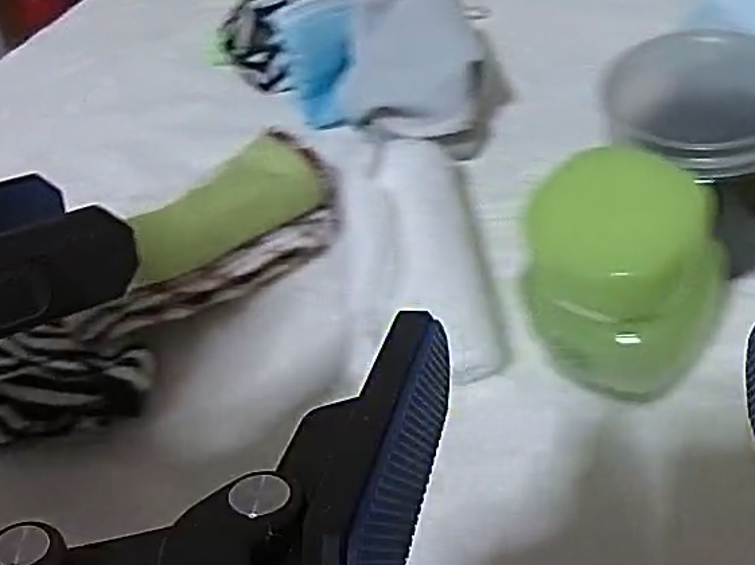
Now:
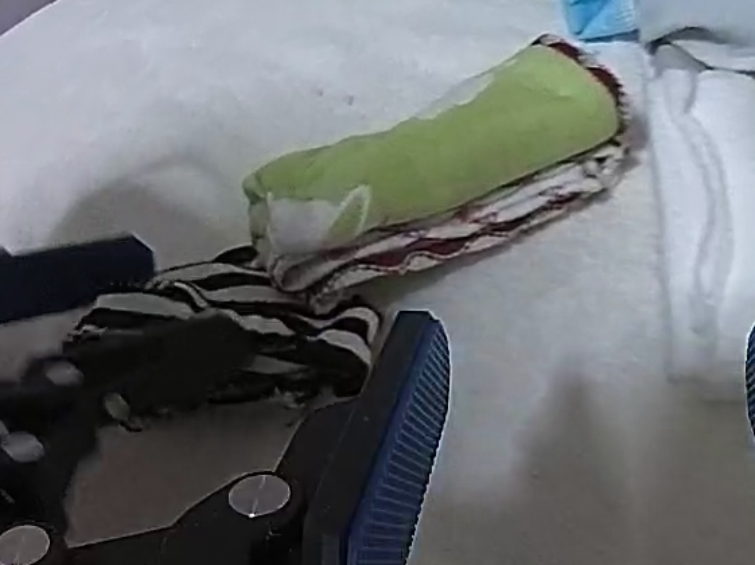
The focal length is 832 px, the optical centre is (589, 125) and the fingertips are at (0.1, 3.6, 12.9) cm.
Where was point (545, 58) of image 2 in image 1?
[266, 145]
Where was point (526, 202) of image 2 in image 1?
[256, 259]
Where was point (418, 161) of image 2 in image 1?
[170, 234]
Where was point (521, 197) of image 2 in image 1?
[252, 255]
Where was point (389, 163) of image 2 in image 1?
[150, 237]
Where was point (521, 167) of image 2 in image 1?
[247, 232]
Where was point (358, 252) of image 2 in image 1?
[131, 306]
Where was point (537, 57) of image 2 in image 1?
[262, 145]
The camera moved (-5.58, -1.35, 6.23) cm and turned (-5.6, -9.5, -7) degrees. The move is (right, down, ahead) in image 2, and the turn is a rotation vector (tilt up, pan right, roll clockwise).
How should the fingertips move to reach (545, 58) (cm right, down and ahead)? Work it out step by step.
In image 1: (266, 145)
Lens distortion: too large to triangulate
Depth ~ 24.8 cm
Right of the camera = (x - centre x) * depth / focal length = (545 - 589) * 24.8 / 832 = -1.3 cm
Down from the camera = (y - centre y) * depth / focal length = (58 - 125) * 24.8 / 832 = -2.0 cm
Offset = (right, down, depth) - fingertips = (-1.3, -2.0, 24.8) - (0.1, 3.6, 12.9) = (-1.4, -5.6, 11.9) cm
Between the fingers? no
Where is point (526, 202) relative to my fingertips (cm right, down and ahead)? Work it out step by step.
In image 1: (256, 259)
Lens distortion: too large to triangulate
Depth ~ 23.0 cm
Right of the camera = (x - centre x) * depth / focal length = (526 - 589) * 23.0 / 832 = -1.7 cm
Down from the camera = (y - centre y) * depth / focal length = (202 - 125) * 23.0 / 832 = 2.1 cm
Offset = (right, down, depth) - fingertips = (-1.7, 2.1, 23.0) - (0.1, 3.6, 12.9) = (-1.8, -1.5, 10.1) cm
Between the fingers? no
